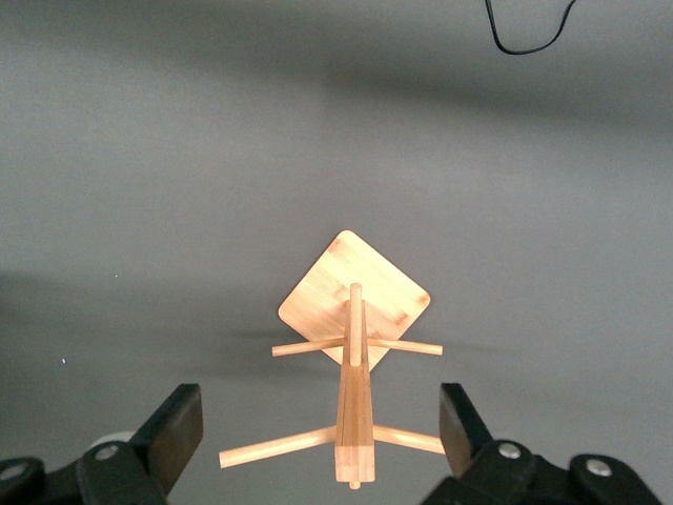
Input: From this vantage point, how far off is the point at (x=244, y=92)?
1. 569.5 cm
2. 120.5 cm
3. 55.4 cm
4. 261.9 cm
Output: 3
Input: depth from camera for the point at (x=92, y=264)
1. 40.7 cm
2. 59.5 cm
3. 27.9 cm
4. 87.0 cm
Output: 2
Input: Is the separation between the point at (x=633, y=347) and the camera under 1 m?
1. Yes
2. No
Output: 1
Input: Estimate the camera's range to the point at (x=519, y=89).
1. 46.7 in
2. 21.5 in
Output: 2
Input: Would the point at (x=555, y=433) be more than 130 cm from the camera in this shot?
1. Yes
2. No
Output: 2
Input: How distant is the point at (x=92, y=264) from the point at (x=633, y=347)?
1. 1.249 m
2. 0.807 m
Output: 2
